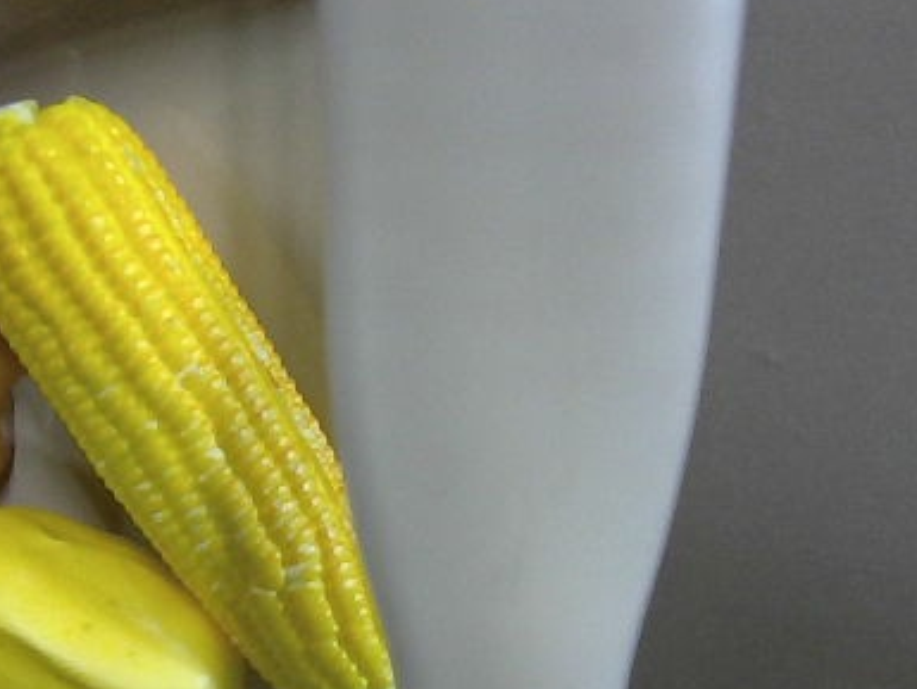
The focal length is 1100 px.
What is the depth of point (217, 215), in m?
0.286
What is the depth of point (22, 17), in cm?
28.0
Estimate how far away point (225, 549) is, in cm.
25.0
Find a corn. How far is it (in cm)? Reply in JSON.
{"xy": [86, 256], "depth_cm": 24.3}
